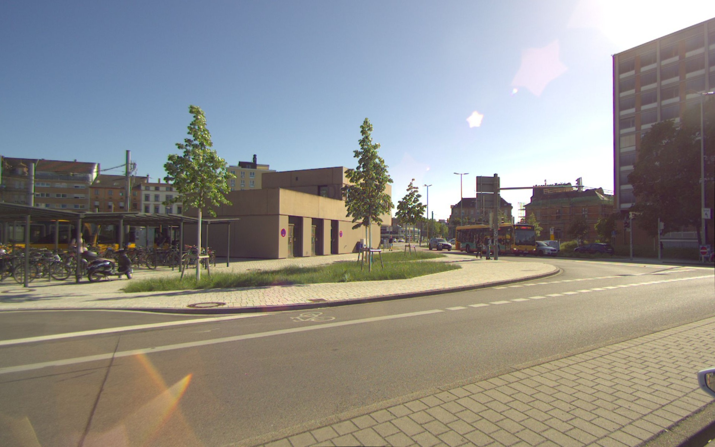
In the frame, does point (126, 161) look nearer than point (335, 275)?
No

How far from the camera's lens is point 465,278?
39.8ft

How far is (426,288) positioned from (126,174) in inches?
923

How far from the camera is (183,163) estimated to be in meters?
12.6

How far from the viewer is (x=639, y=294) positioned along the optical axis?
9.07 meters

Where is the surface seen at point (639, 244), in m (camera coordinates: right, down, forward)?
(40.66, 2.49, 53.36)

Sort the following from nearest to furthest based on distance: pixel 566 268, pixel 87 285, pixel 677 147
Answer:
pixel 87 285 < pixel 566 268 < pixel 677 147

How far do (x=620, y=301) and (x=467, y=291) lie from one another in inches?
134

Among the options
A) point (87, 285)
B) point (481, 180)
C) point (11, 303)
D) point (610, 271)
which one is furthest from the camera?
point (481, 180)

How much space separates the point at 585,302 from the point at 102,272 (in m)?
15.3

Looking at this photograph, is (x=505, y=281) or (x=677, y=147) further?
(x=677, y=147)

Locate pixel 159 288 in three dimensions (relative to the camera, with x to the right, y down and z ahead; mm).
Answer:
(-5943, 1786, 10886)

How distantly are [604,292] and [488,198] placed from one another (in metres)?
18.9

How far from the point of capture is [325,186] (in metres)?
33.1

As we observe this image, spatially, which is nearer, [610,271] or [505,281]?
[505,281]

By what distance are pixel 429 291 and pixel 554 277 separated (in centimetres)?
594

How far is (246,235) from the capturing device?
25.4m

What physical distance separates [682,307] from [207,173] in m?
13.1

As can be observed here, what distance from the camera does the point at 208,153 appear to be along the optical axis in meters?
12.3

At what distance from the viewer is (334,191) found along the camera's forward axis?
32970 millimetres

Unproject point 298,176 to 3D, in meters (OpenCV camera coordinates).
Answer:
(-5.85, -4.48, 34.50)

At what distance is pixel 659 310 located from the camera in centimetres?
708

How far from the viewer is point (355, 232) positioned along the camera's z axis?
3544 cm
